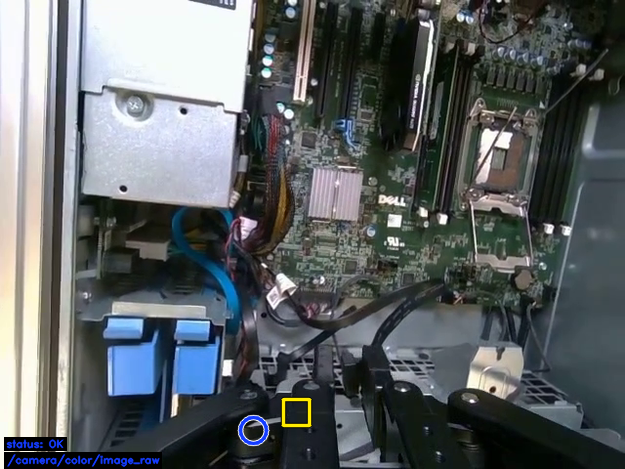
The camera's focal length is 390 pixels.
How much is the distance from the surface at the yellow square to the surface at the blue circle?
0.6 inches.

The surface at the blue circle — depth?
4.1 inches.

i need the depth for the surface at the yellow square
3.9 inches.

